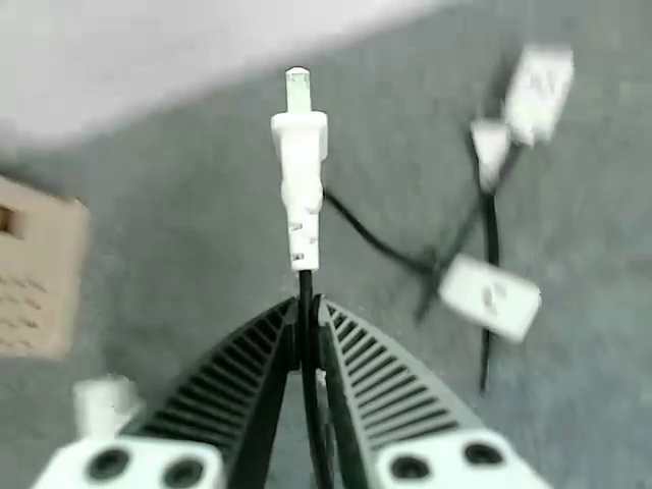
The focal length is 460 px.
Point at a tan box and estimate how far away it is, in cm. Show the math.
Location: (36, 269)
Endpoints: (44, 193), (44, 357)
Apparent size = 357 − 193 = 164 px
Actual size ≈ 14.1 cm
Depth = focal length × actual size ÷ apparent size = 460 × 14.1 ÷ 164 = 39.5 cm
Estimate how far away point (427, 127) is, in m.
0.325
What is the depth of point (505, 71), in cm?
31.6
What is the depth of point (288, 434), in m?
0.302
